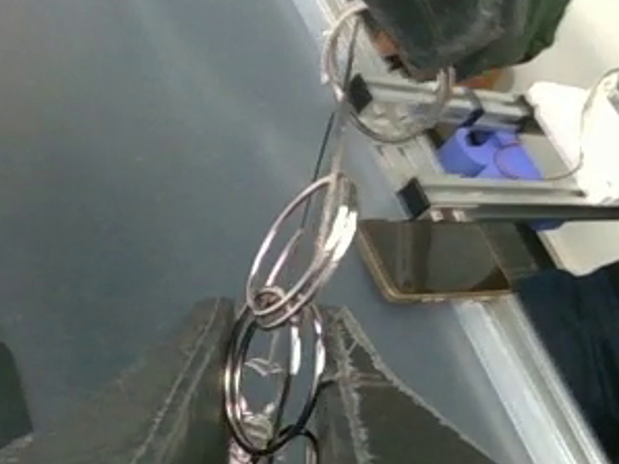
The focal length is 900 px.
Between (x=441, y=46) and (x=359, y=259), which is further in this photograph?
(x=359, y=259)

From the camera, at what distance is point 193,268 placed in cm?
59.2

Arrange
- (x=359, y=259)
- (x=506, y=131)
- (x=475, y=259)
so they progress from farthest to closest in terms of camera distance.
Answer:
(x=506, y=131), (x=475, y=259), (x=359, y=259)

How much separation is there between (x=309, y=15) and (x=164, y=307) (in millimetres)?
425

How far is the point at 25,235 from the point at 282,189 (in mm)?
224

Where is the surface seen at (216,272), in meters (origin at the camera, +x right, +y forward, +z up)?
(-0.062, 0.600, -0.027)

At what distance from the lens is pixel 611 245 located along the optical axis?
1851mm

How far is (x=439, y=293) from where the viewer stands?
71.1cm

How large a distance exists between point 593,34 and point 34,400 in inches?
72.71

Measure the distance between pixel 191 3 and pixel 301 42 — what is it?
4.62 inches

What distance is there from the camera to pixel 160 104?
0.672 metres

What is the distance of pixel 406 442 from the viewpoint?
0.085 meters

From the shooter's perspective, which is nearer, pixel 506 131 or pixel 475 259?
pixel 475 259

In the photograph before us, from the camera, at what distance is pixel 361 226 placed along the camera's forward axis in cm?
70.4

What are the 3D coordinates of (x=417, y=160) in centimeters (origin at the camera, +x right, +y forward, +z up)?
(9.8, 82.2, 6.6)

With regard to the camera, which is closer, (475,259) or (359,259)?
(359,259)

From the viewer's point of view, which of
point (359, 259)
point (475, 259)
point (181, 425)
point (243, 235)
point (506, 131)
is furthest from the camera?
point (506, 131)

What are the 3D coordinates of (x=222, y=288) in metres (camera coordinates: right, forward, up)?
(-0.058, 0.595, -0.037)

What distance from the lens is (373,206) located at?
74.6cm

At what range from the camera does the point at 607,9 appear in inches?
79.86

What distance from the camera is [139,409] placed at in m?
0.094

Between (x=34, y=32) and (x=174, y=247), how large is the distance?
194 millimetres

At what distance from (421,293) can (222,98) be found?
221 mm
